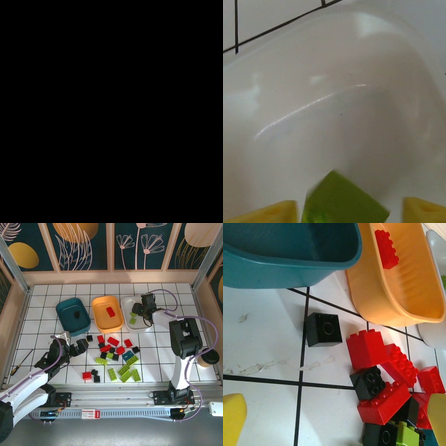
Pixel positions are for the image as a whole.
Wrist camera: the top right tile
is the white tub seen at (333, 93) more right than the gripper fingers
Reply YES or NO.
NO
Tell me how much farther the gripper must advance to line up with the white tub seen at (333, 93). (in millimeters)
Looks like 93 millimeters.
